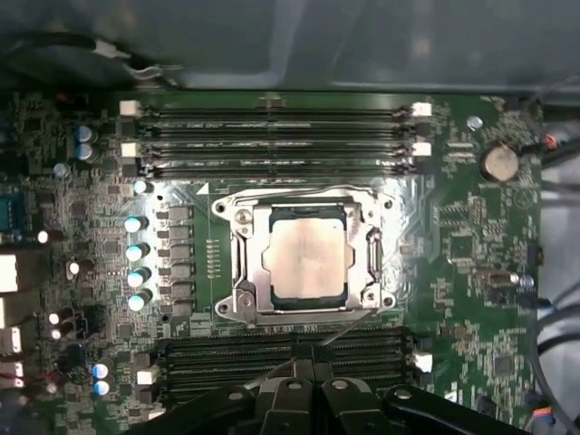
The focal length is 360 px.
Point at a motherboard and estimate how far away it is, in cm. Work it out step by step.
Location: (192, 235)
Endpoints: (270, 92), (270, 369)
Size in pixels = 369 - 92 = 277 px
Real size ≈ 15.4 cm
Distance from the camera = focal length × real size / size in pixels = 360 × 15.4 / 277 = 20.0 cm
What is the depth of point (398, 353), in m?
0.209
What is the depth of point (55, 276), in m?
0.192
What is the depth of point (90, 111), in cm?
19.0
